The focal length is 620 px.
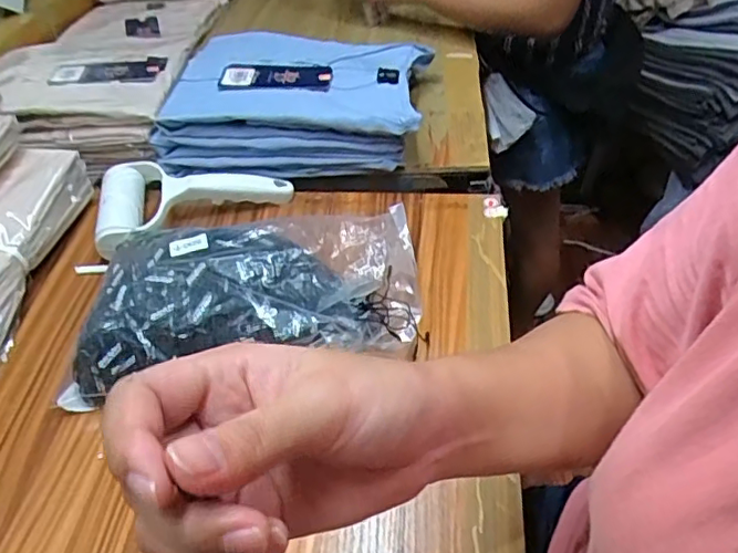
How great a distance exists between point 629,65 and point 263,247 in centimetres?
79.4

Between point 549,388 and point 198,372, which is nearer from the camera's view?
point 198,372

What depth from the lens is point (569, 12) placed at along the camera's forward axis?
31.49 inches

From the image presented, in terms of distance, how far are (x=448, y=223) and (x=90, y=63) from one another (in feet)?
1.511

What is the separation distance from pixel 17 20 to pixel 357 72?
537 millimetres

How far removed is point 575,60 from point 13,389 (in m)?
0.856

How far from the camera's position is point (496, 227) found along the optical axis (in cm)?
61.3

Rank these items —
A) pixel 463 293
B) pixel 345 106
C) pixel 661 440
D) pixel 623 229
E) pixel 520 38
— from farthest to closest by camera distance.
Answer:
pixel 623 229
pixel 520 38
pixel 345 106
pixel 463 293
pixel 661 440

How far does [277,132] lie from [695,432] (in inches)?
19.72

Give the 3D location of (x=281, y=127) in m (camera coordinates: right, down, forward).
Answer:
(-0.089, -0.152, 0.636)

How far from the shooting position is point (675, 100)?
1.448m

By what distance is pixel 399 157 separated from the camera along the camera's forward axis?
2.112 ft

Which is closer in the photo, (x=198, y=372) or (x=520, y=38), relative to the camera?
(x=198, y=372)

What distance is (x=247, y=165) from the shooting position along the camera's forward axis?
66.0 cm

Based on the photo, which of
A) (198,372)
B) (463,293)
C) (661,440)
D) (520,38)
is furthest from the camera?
(520,38)

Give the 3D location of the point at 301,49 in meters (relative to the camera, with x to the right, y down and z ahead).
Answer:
(-0.077, -0.261, 0.715)

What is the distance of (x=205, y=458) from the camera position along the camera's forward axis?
165 mm

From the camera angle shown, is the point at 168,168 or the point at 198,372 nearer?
the point at 198,372

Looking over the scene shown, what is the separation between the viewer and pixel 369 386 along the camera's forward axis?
203mm

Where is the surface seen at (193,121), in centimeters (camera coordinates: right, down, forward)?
(-18.1, -16.0, 64.0)

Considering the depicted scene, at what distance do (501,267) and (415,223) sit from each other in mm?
104

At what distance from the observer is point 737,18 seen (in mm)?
1338

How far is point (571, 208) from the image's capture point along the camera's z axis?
200.1 cm
